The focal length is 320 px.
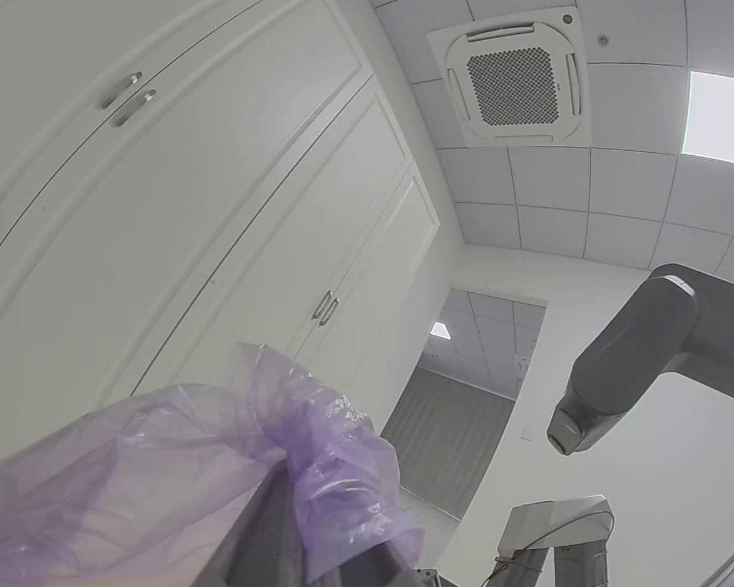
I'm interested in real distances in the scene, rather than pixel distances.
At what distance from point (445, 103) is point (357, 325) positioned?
6.044 ft

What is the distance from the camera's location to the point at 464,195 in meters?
2.856

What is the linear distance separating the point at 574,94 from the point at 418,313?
2011 mm

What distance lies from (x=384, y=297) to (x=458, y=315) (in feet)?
11.764

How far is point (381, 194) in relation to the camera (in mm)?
1164

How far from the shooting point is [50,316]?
0.424m

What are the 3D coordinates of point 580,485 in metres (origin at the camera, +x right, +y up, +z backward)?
(1.556, -1.313, -1.906)

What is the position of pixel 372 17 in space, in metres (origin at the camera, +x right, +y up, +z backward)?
(0.107, 1.769, -1.712)

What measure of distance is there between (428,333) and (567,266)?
1429mm

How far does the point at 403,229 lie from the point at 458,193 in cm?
182.0

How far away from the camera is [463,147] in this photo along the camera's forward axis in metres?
2.404

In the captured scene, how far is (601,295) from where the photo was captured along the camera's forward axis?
2.501 metres

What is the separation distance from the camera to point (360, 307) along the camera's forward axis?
119.2 cm

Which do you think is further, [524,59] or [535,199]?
[535,199]

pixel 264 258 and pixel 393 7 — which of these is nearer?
pixel 264 258

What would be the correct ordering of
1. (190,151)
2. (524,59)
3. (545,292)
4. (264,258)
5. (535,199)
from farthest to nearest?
(545,292)
(535,199)
(524,59)
(264,258)
(190,151)

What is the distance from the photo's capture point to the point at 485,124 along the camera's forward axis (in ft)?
6.852

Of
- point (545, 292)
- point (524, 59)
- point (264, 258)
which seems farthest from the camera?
point (545, 292)

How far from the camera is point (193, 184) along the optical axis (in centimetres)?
61.8

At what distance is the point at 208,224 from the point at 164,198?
0.392 feet

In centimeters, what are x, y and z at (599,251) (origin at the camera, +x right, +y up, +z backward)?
(202.4, 35.8, -253.9)

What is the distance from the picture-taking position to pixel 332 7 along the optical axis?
804mm

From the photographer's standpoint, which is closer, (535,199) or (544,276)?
(535,199)
